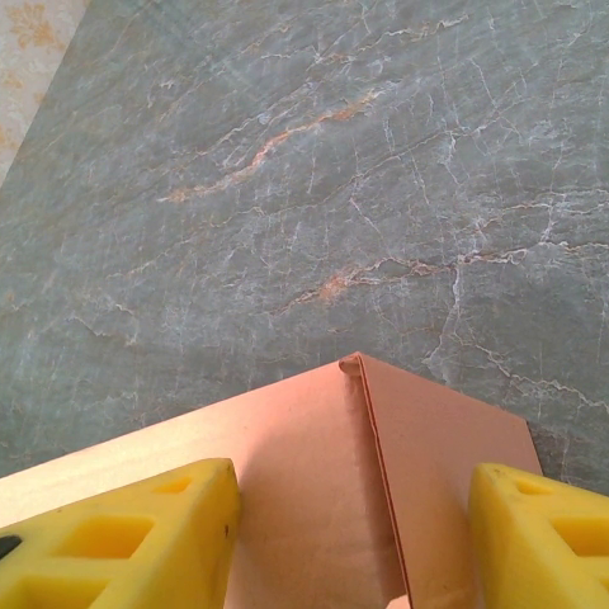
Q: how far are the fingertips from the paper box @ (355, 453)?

1.3 centimetres.

